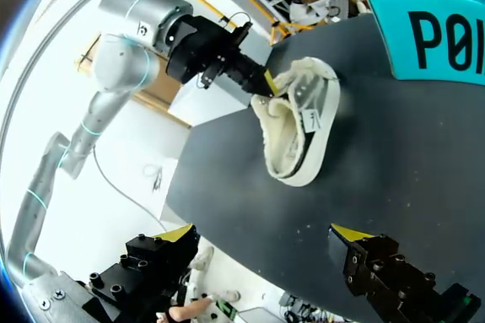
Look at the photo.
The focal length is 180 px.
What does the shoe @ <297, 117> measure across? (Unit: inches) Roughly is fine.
5

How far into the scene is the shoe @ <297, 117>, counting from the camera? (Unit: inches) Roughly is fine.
9

